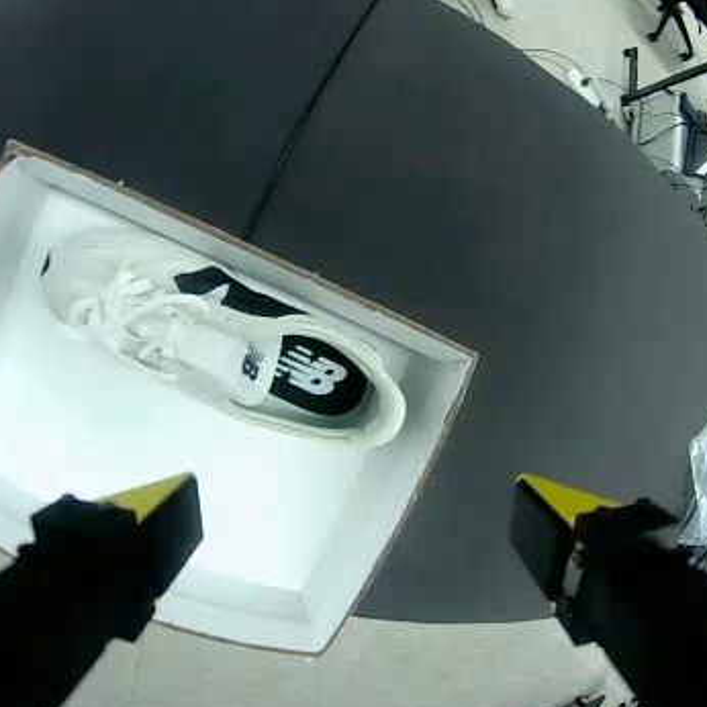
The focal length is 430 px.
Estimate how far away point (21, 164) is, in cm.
22.7
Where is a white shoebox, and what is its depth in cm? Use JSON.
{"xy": [37, 417], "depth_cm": 30.8}
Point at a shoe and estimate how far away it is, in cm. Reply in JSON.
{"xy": [154, 301], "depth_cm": 25.9}
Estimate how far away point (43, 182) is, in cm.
27.8
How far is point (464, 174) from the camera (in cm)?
40.5
